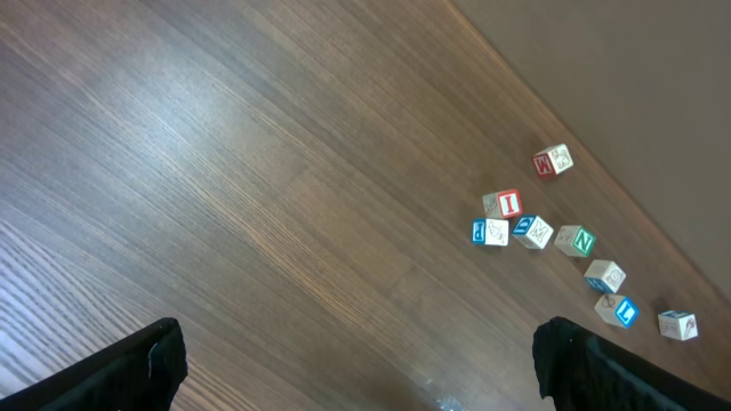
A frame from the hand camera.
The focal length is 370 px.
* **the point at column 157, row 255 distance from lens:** 14 inches
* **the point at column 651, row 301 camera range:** 21 inches
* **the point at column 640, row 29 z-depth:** 14 inches
